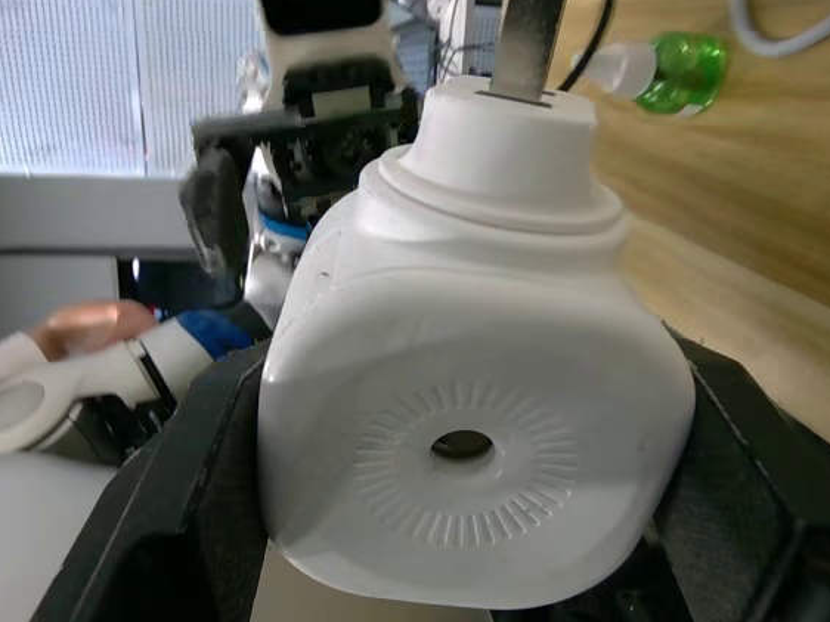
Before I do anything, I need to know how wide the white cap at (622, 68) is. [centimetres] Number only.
3.6
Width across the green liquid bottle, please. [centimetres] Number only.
4.1
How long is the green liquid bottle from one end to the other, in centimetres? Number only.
7.6
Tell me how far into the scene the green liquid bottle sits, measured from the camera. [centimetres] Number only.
31.9
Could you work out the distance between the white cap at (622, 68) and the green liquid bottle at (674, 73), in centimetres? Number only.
3.0
